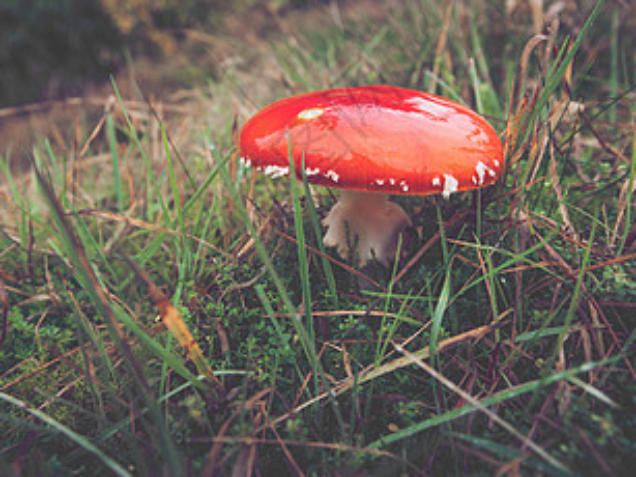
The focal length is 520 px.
Find the distance between the dry grass blade near <394, 366> and the point at <212, 297>. Give it in inches. Roughly is fine. 4 in
Which sits closer to the camera, the white mushroom stem near <365, 227> or the dry grass blade near <394, 366>, in this frame? The dry grass blade
Which of these two is further from the camera: the fly agaric mushroom near <371, 156>, the point at <212, 297>? The point at <212, 297>
How far does the camera sit from the point at <394, 154> (inches)? Roughly is fine. 8 in
If you measured straight from the white mushroom stem near <365, 227> to the fly agaric mushroom near <371, 156> with a ruler, what would you get (inches)? Roughly is fine. 3 in
Find the distance between the point at <560, 312> and the camera. Give it in inches. Roughly is fine. 9 in
the point at <402, 164> further than 17 in from cam
(Y/N) N
